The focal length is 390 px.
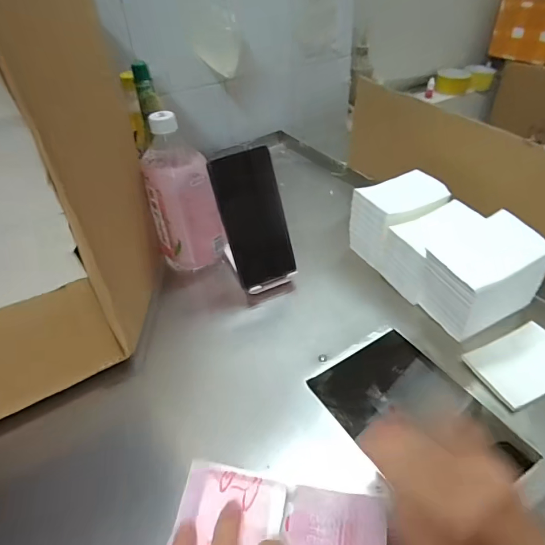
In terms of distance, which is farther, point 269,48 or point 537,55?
point 537,55

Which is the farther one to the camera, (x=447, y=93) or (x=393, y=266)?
(x=447, y=93)

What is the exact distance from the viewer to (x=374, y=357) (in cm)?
53.2

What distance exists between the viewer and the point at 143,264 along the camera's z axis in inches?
17.87

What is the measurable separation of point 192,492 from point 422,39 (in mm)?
1708

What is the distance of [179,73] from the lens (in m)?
0.684

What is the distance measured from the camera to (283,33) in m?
0.735

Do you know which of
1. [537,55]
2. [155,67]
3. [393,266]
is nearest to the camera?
[393,266]

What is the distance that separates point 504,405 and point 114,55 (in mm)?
704

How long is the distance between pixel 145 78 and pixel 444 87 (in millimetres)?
903

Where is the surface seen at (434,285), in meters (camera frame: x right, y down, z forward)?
(0.175, 0.014, 0.422)

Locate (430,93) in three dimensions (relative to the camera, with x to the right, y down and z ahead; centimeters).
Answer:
(43.1, -48.8, 107.0)

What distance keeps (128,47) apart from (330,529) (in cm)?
69.4

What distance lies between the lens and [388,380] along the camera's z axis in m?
0.532

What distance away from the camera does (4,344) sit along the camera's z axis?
541 millimetres

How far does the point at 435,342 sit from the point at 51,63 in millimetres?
435

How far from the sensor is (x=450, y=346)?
42.3 cm

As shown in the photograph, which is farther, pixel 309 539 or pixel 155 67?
pixel 155 67

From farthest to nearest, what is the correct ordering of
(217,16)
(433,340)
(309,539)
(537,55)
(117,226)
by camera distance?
1. (537,55)
2. (217,16)
3. (433,340)
4. (117,226)
5. (309,539)

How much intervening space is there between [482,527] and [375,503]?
9.7 cm

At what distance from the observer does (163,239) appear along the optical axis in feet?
1.758

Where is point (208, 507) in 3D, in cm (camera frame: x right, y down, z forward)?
(-5.1, 18.7, 31.1)

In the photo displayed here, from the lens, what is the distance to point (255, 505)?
31.1 centimetres
